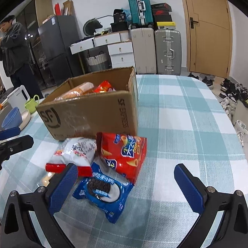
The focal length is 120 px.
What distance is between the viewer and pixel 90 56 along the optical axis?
206.2 centimetres

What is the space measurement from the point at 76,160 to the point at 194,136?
10.02 inches

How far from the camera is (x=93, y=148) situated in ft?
0.70

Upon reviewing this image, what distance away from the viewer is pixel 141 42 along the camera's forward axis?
146.8cm

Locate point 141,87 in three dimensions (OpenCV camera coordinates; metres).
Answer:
(0.070, -0.146, 0.453)

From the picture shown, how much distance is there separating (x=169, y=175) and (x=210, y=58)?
9.955 feet

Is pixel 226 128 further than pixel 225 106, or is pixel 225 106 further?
pixel 225 106

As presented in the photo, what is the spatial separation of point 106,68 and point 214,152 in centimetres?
222.7

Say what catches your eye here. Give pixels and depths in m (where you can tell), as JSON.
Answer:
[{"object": "blue cookie pack", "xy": [104, 192], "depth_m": 0.152}, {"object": "person", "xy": [12, 49]}, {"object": "white-and-red bag", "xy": [76, 152], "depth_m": 0.179}, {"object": "brown cardboard box", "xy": [90, 114], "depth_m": 0.202}, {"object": "red cone-snack bag", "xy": [126, 154], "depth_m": 0.181}]

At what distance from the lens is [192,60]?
204.3 cm

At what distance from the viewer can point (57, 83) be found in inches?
93.81

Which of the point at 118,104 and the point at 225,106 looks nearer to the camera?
the point at 118,104

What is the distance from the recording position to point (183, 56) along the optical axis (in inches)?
80.34

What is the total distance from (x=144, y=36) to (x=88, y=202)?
1.95 m

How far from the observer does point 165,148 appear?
9.05 inches

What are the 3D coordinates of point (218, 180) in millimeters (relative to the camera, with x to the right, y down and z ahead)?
(180, 103, 149)

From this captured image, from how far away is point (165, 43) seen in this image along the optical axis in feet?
4.51
